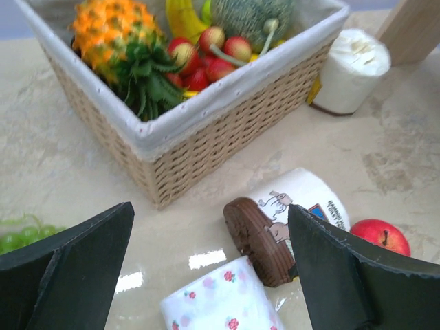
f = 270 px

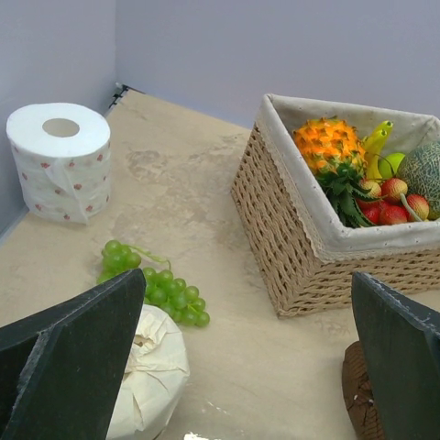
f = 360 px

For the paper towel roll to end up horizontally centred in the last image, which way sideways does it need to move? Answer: right
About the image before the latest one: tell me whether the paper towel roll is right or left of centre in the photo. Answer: right
